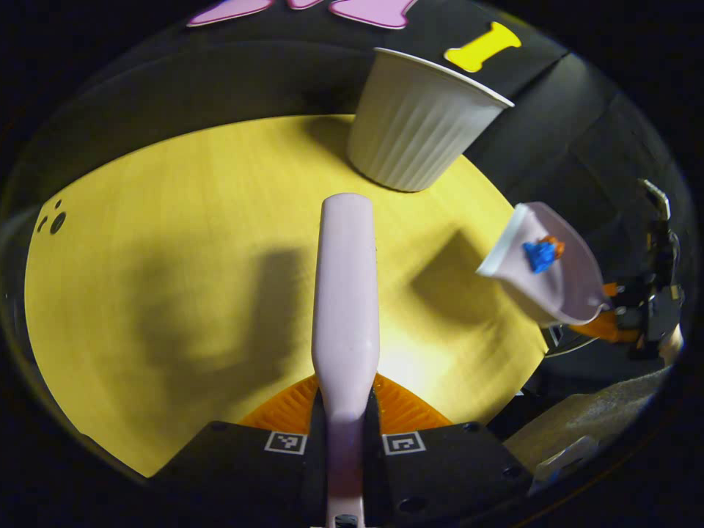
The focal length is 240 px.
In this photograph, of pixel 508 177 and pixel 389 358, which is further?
pixel 508 177

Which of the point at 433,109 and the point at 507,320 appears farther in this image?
the point at 507,320

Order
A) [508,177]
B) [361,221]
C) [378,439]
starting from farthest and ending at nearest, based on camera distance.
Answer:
[508,177]
[361,221]
[378,439]

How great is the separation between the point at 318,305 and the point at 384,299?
145mm

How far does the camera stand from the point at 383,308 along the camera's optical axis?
9.33 inches

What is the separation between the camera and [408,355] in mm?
221

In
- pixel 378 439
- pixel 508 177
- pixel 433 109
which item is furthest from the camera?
pixel 508 177

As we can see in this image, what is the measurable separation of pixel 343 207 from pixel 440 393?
0.782 ft

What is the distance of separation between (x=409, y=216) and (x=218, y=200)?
9.71 inches

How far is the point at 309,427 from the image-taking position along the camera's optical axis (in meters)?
0.074

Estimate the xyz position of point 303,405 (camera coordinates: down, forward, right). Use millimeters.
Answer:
(77, 91, -22)

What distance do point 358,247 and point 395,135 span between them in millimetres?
194

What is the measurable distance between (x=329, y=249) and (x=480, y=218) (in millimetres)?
336

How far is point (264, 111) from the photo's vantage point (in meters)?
0.300

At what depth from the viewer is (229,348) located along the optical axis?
17.9cm

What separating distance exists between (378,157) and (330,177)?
2.85 inches

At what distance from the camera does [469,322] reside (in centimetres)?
25.8

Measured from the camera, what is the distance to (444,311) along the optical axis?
10.02 inches

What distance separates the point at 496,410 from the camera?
0.215m

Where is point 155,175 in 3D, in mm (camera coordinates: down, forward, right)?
(-148, 226, -282)

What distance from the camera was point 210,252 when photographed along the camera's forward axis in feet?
0.698

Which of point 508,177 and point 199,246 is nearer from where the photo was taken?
point 199,246

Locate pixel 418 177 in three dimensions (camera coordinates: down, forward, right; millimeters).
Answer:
(-130, 284, 89)
